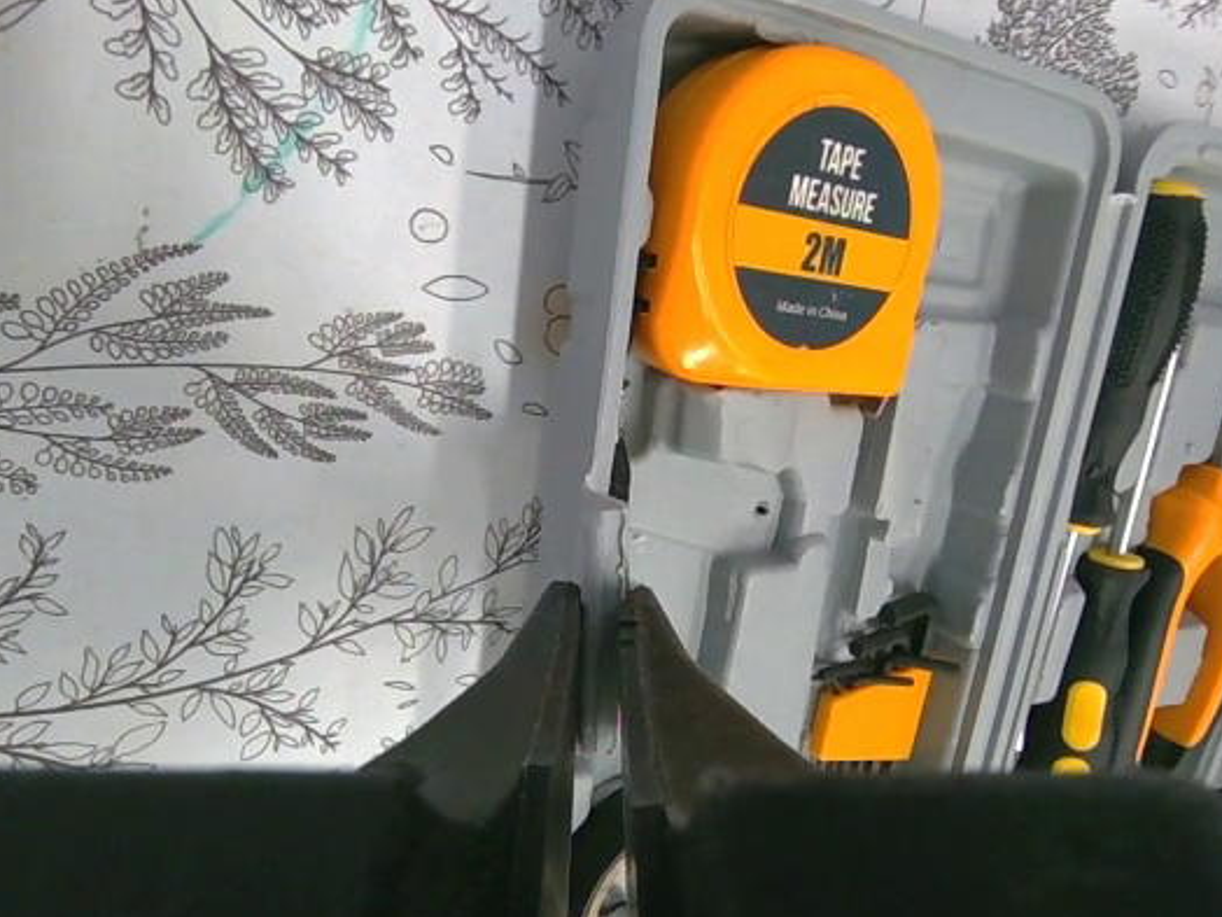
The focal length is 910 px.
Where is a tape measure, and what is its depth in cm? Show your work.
Location: (794, 152)
Edges: (776, 388), (809, 45)
Size in the image = sqrt((809 - 776)**2 + (388 - 45)**2) = 345 px
Physical size ~ 5.5 cm
Distance from the camera = focal length * physical size / size in the image = 910 * 5.5 / 345 = 14.5 cm
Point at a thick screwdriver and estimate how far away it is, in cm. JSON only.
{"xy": [1069, 738], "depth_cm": 25.0}
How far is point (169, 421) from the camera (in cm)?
14.0
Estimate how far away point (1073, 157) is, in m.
0.19
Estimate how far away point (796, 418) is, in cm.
18.1
